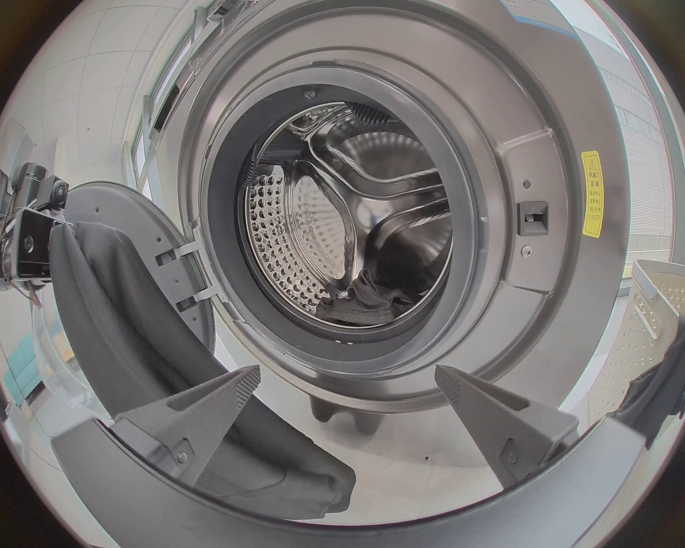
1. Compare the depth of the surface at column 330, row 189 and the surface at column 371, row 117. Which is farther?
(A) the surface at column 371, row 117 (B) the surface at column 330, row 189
(B)
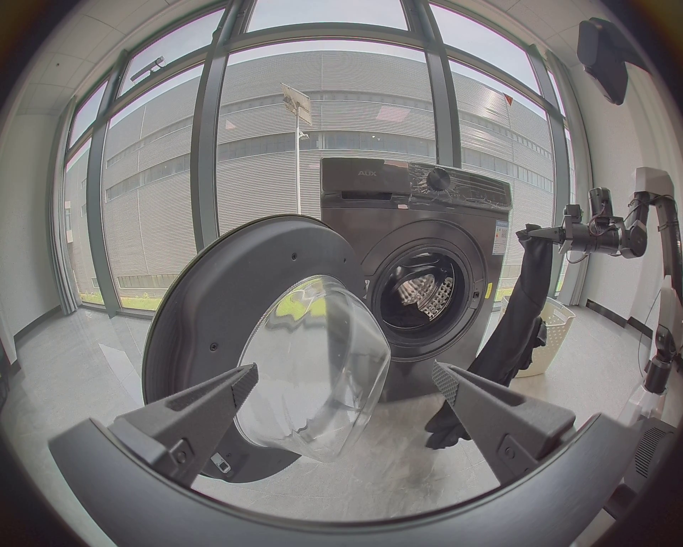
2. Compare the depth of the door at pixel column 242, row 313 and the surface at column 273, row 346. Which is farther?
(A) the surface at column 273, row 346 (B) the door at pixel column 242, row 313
(A)
